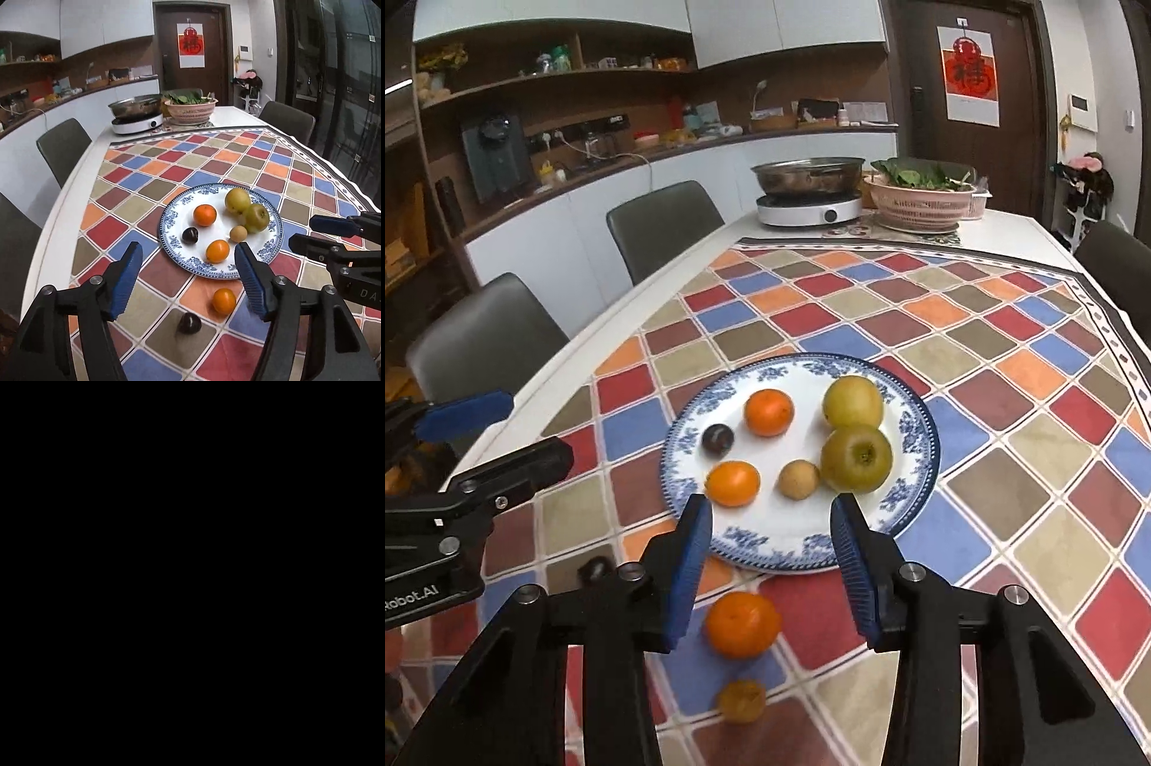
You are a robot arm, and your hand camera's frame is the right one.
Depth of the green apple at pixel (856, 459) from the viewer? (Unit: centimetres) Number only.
22.0

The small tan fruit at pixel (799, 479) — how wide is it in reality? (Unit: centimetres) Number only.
2.9

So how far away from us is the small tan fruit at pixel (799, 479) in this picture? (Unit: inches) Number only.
9.3

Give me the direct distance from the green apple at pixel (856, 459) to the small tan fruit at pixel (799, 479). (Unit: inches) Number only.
1.6

